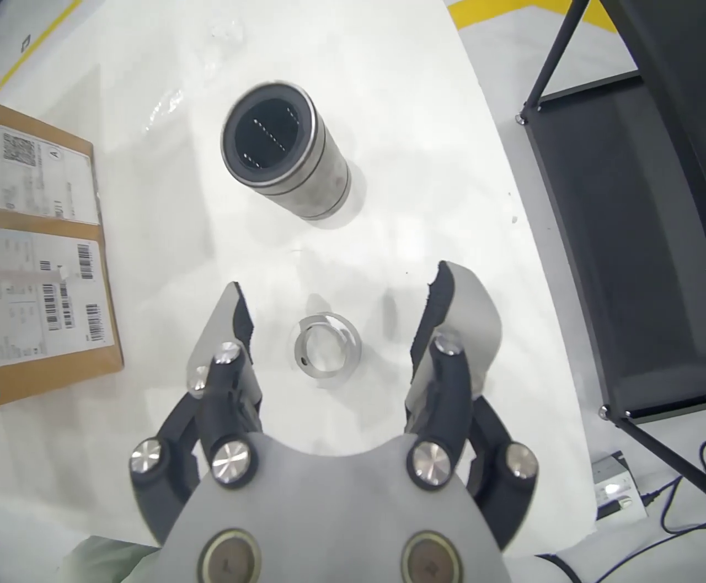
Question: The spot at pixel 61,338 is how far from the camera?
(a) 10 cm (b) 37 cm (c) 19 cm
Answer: c

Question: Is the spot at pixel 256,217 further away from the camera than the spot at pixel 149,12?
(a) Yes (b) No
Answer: b

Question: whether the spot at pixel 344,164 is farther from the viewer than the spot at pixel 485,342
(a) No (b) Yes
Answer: b

